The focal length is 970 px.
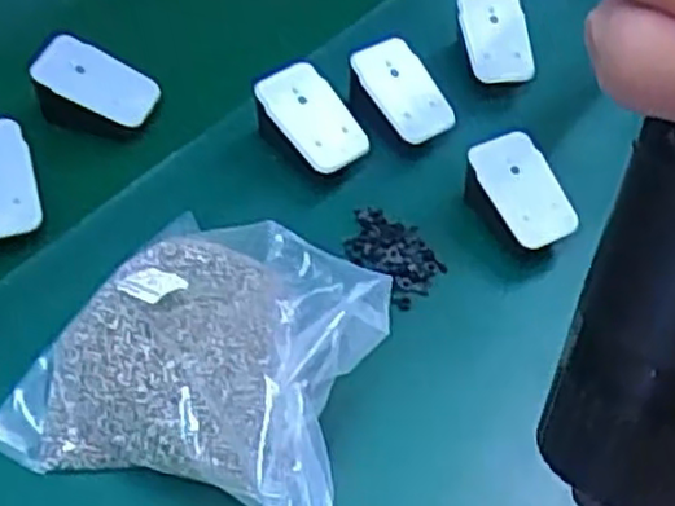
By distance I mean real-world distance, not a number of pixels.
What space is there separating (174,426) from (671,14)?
321 mm

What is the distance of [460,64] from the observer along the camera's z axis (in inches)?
26.19

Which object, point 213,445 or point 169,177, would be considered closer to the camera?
point 213,445

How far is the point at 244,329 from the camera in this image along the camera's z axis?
1.483 ft

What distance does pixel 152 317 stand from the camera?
436 millimetres

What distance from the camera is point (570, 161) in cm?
62.1

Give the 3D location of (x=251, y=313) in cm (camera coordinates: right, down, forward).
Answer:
(-4.0, 2.8, 45.7)

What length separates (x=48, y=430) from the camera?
45.6 centimetres

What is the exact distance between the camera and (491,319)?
0.540m

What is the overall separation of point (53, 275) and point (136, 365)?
12.7cm

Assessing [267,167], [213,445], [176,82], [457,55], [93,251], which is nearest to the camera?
[213,445]

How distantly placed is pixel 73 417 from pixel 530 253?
26.5 cm

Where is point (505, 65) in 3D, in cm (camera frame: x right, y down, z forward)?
(11.3, -12.6, 64.7)

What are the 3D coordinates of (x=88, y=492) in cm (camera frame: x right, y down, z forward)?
(-11.3, 10.9, 45.0)

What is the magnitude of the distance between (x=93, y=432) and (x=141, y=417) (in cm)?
3.4

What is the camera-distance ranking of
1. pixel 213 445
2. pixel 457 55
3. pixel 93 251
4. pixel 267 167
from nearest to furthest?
pixel 213 445 → pixel 93 251 → pixel 267 167 → pixel 457 55

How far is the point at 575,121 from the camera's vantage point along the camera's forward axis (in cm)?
62.7

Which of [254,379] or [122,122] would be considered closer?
[254,379]

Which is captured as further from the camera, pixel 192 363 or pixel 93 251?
pixel 93 251

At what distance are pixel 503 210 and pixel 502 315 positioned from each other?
6.1 centimetres

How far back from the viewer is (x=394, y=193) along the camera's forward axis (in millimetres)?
586

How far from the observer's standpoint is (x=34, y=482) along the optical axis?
1.487ft

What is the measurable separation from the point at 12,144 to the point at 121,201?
6.5 centimetres
